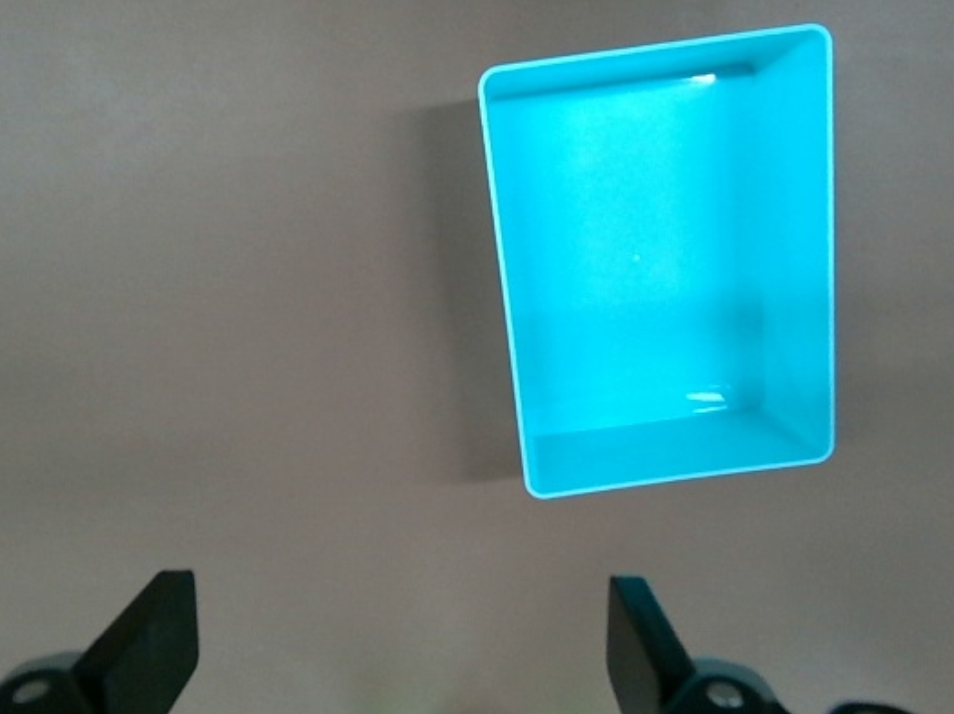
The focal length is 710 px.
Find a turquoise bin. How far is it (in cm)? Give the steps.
Pixel: (662, 173)
Opposite edges: (503, 281), (833, 242)
Size in pixels = √((833 − 503)² + (281 − 242)²) = 332 px
True size ≈ 25.5 cm
Distance = focal length × true size / size in pixels = 710 × 25.5 / 332 = 54.5 cm
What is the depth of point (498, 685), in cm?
70.4
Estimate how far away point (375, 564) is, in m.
0.672
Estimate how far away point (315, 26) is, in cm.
56.2
